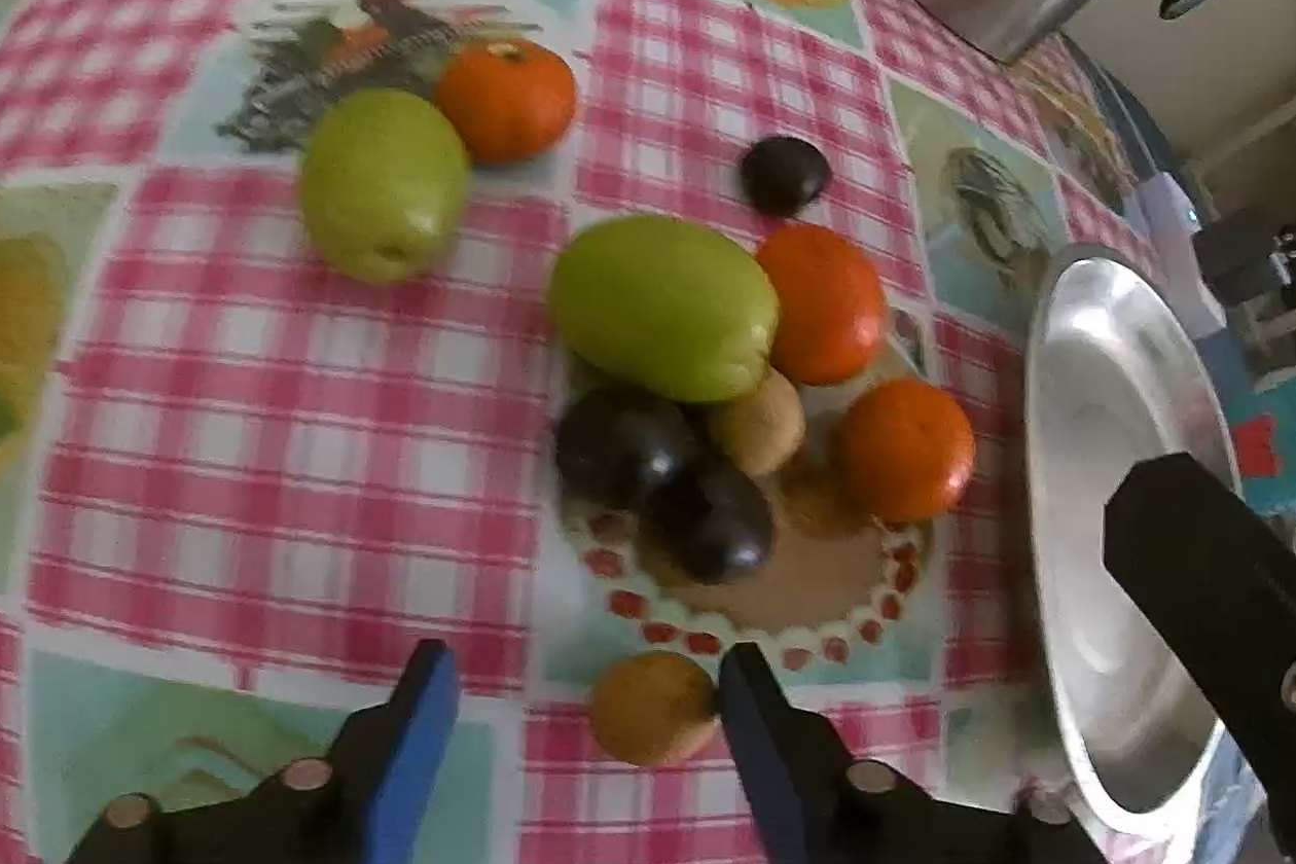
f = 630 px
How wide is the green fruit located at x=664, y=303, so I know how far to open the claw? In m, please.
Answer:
0.048 m
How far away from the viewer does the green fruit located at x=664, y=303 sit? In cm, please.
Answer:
12.1 cm
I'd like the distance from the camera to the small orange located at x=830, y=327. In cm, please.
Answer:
13.4 cm
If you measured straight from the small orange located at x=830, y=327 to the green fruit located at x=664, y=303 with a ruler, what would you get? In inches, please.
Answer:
1.7 in
